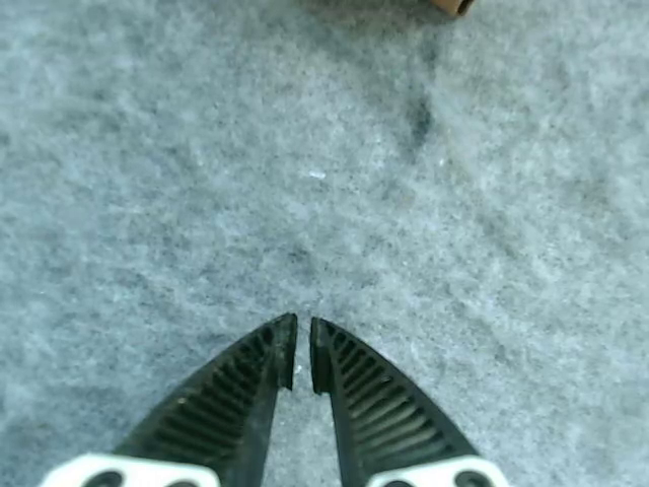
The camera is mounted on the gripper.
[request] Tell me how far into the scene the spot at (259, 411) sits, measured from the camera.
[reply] roughly 9.0 cm
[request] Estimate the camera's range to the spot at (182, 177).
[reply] roughly 13.1 cm
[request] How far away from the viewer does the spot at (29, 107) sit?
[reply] roughly 12.7 cm
